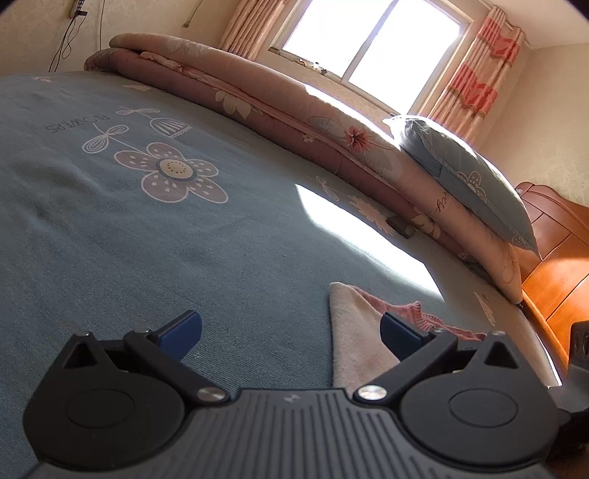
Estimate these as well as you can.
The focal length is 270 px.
Out of the pillow near column 471, row 184 and the point at column 298, row 325, which is closer in? Return JSON. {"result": "point at column 298, row 325"}
Which is the closer of the two, the folded floral quilt near column 280, row 111 or the point at column 389, row 122? Return JSON. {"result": "folded floral quilt near column 280, row 111"}
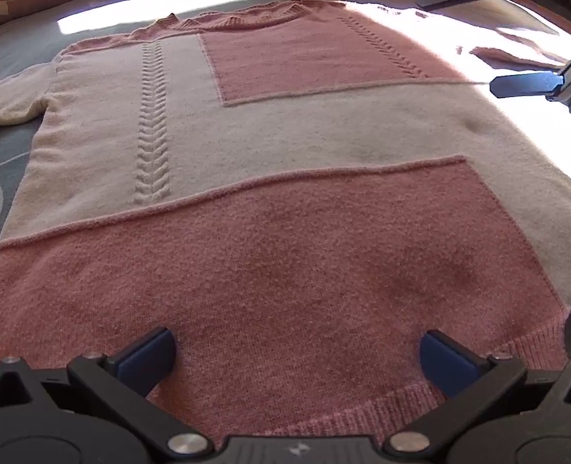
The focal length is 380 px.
Out of the point at column 308, row 87 and the point at column 31, row 334, which is closer in? Return JSON. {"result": "point at column 31, row 334"}
Which is the closer of the two, the point at column 278, row 72 or the point at column 531, row 156? Return JSON. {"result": "point at column 531, row 156"}
